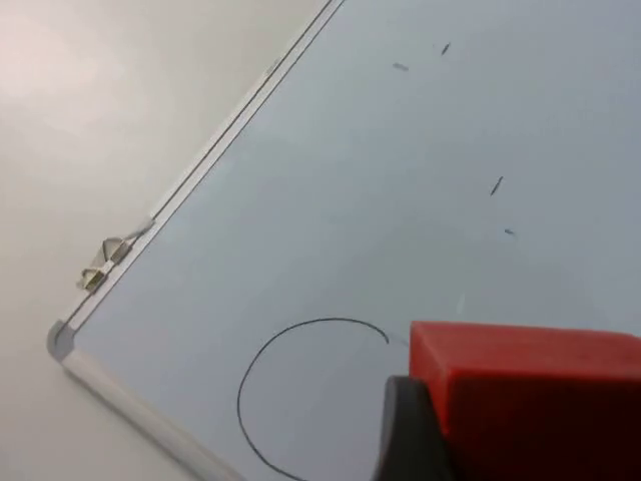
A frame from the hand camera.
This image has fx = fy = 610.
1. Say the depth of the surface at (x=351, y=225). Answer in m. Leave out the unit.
0.472
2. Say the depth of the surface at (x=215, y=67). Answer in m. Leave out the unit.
0.551
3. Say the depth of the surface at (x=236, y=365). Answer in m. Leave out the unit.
0.442
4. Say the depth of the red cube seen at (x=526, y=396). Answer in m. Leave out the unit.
0.096
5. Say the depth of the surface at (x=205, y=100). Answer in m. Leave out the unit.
0.538
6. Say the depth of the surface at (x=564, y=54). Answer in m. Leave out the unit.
0.509
